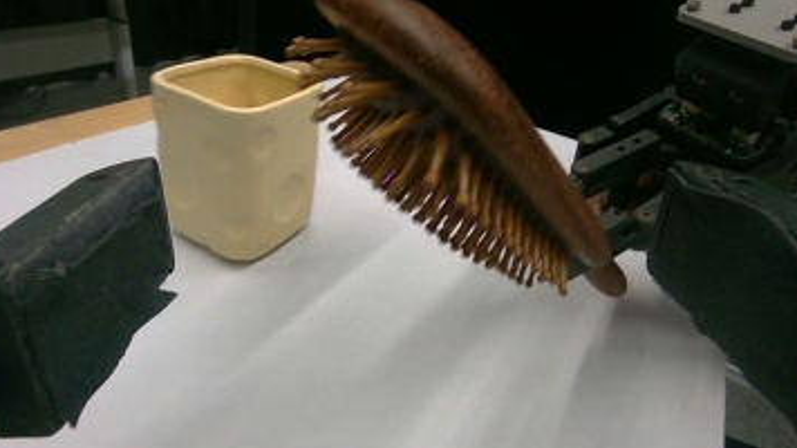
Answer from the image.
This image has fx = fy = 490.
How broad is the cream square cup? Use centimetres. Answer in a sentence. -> I'd say 9.5 cm.
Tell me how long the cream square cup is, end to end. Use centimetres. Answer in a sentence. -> It's 13.7 cm long.
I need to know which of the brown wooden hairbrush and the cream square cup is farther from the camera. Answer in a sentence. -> The cream square cup, it's more distant.
